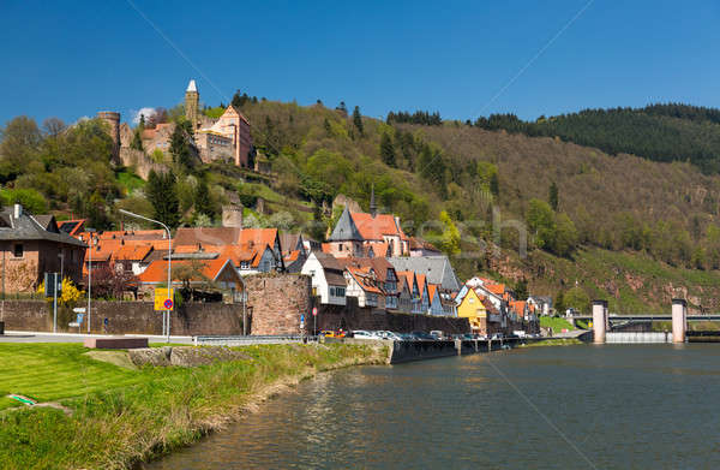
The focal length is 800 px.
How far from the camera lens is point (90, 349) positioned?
31672 mm

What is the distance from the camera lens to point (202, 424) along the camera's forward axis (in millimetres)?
26469

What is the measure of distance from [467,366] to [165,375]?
4359cm

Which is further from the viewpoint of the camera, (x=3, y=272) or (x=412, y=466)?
(x=3, y=272)

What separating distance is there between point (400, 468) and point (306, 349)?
3131 centimetres

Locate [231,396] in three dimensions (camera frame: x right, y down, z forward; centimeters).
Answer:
(-500, 624, 3116)

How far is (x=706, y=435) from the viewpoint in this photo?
31.1m

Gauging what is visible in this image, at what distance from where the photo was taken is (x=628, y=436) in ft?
100

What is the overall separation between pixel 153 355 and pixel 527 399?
19818 millimetres

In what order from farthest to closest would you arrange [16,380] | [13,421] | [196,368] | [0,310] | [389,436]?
[0,310] → [196,368] → [389,436] → [16,380] → [13,421]

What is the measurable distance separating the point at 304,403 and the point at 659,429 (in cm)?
1518

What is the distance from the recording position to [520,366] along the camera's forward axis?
73.8m

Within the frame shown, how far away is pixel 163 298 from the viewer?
50.1 meters

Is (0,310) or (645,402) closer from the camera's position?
(645,402)

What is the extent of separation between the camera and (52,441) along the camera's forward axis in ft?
60.9

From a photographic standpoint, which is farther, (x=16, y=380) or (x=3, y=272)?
(x=3, y=272)

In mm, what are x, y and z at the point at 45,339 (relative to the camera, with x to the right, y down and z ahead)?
(-15100, 5005, 38500)

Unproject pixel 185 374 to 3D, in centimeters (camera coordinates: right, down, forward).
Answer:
(-690, 550, 3172)

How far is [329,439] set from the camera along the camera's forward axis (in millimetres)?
27641

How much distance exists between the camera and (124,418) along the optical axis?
71.7ft

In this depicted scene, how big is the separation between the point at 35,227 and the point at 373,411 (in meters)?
39.4

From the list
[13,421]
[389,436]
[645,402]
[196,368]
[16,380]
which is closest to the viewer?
[13,421]

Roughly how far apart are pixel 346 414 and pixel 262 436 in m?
7.49
